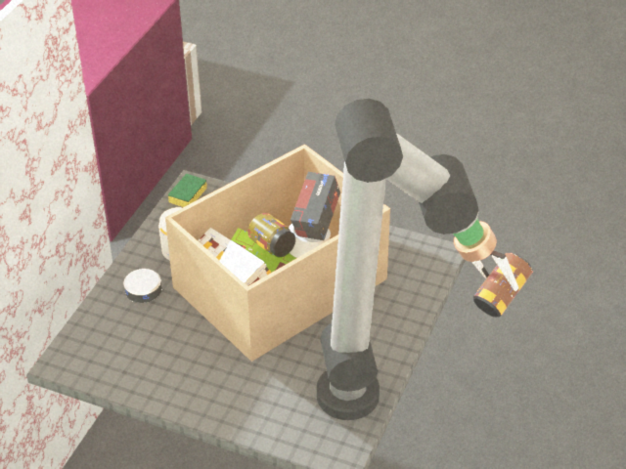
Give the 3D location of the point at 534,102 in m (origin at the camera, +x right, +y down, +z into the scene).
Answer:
(0.876, -0.524, 4.960)

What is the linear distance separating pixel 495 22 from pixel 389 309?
110.27 inches

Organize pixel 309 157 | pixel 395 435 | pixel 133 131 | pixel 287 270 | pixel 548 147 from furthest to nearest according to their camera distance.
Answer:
pixel 548 147 > pixel 133 131 > pixel 395 435 > pixel 309 157 > pixel 287 270

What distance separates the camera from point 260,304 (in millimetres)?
2659

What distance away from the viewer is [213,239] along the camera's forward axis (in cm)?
283.1

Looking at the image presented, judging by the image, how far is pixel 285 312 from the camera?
2.735 m

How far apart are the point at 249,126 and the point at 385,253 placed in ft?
6.813

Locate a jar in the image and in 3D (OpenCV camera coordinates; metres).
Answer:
(272, 234), at (-0.089, 0.001, 2.763)

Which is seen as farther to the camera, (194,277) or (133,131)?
(133,131)

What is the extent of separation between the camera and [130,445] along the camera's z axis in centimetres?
372.6

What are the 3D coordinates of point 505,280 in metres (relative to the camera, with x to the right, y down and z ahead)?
(0.380, 0.092, 2.482)

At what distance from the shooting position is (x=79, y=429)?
12.166 ft

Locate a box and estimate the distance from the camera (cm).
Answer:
[315,205], 276.9 cm

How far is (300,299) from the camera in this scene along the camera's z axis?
274.8 cm

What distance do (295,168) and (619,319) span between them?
1.588 m

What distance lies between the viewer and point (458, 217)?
2297mm

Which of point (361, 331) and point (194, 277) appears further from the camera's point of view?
point (194, 277)

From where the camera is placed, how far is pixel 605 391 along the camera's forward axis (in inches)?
152.15

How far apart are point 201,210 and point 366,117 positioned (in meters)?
0.753
